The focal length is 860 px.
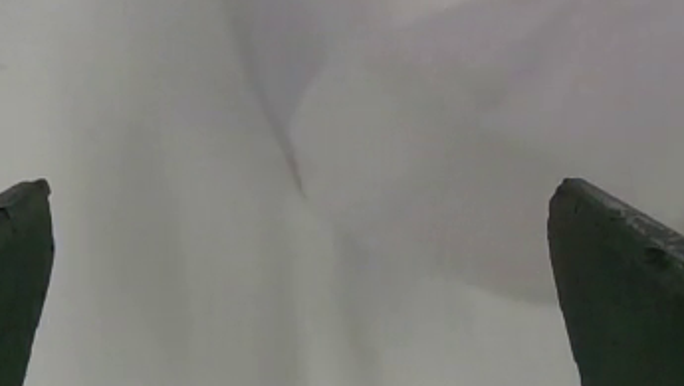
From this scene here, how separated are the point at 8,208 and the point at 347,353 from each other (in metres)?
0.28

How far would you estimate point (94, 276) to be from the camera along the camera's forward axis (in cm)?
33.3

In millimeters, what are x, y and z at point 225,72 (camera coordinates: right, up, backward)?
(-58, 60, -417)

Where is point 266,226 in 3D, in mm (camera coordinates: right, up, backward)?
(-35, -15, -396)

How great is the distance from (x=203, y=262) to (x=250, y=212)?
0.04 meters

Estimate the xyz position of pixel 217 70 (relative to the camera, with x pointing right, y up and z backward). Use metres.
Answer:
(-0.062, 0.061, -0.415)

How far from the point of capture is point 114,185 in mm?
354

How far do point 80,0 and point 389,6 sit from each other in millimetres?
209

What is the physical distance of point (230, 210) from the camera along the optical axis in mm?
386

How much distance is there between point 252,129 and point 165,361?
4.90 inches

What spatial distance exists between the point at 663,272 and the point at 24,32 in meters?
0.32

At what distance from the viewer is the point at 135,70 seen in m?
0.38

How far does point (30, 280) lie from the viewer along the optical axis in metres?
0.14

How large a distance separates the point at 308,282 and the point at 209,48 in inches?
4.89

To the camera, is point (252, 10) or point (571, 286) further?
point (252, 10)

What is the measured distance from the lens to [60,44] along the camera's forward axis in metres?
0.36

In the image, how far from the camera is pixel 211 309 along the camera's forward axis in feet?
1.18

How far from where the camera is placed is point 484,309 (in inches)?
18.25

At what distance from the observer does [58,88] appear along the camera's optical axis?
1.168 ft
